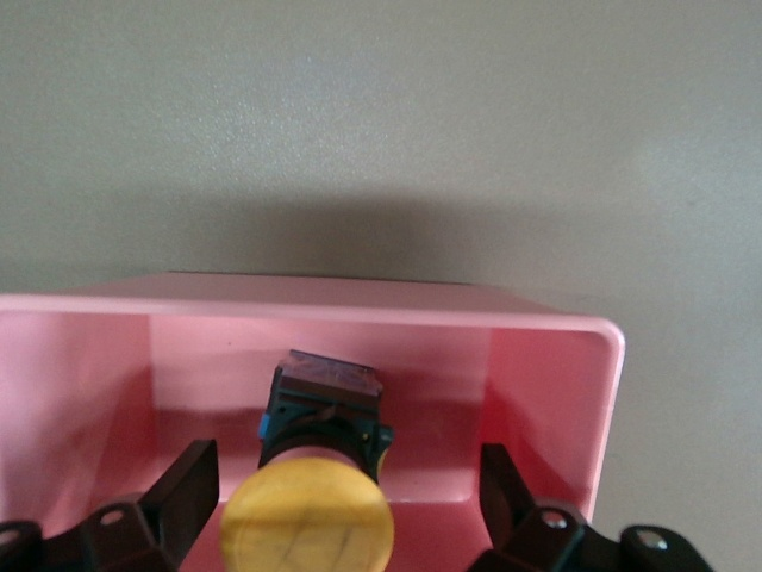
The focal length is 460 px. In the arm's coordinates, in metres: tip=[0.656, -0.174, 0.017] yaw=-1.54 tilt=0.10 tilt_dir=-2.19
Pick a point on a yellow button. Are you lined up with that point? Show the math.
Yellow button: pixel (306, 529)
Going straight down, the gripper lands at: (352, 430)
Offset right in the picture: about -0.010 m
Offset up in the picture: about 0.020 m (measured in the arm's xy plane; from this camera angle, the point appears below the landing spot)
Picture right, in the arm's axes = (cos(yaw), sin(yaw)) = (cos(-1.54), sin(-1.54)) = (0.031, -1.000)
Picture up, in the arm's axes = (-sin(yaw), cos(yaw)) = (1.000, 0.031)
Move = offset right * picture right + offset up * picture up = -0.010 * (0.031, -1.000) + 0.020 * (1.000, 0.031) = (0.020, 0.011) m
Target = tip + move = (0.656, -0.174) + (0.020, 0.011) = (0.676, -0.163) m
Distance to move = sqrt(0.020^2 + 0.011^2) = 0.023 m
Lined up (within 0.02 m)? 0.023 >= 0.02, so no
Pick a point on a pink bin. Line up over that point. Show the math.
Pink bin: pixel (558, 368)
Going straight down, the gripper lands at: (352, 430)
Offset right in the picture: about 0.060 m
Offset up in the picture: about 0.040 m
Picture right, in the arm's axes = (cos(yaw), sin(yaw)) = (cos(-1.54), sin(-1.54)) = (0.031, -1.000)
Picture up, in the arm's axes = (-sin(yaw), cos(yaw)) = (1.000, 0.031)
Move = offset right * picture right + offset up * picture up = 0.060 * (0.031, -1.000) + 0.040 * (1.000, 0.031) = (0.042, -0.059) m
Target = tip + move = (0.656, -0.174) + (0.042, -0.059) = (0.698, -0.233) m
Distance to move = sqrt(0.042^2 + (-0.059)^2) = 0.072 m
Lined up before moving (within 0.02 m)? 0.072 >= 0.02, so no
